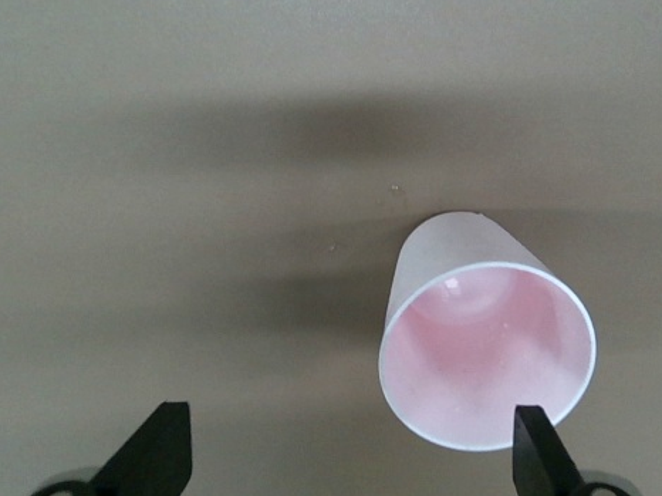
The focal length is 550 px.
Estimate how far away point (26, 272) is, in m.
0.261
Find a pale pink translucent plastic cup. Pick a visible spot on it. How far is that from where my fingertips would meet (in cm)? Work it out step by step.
Where the fingertips would meet: pixel (354, 417), depth ≈ 16.4 cm
Pale pink translucent plastic cup: pixel (487, 334), depth ≈ 25.6 cm
Forward = object depth - fingertip depth = 25.6 - 16.4 = 9.2 cm
Right of the fingertips ≈ 5.6 cm
Down from the fingertips ≈ -0.4 cm
Distance = sqrt(forward^2 + right^2 + down^2) = sqrt(9.2^2 + 5.6^2 + (-0.4)^2) = 10.8 cm
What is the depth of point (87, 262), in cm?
26.0
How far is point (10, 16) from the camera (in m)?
0.222
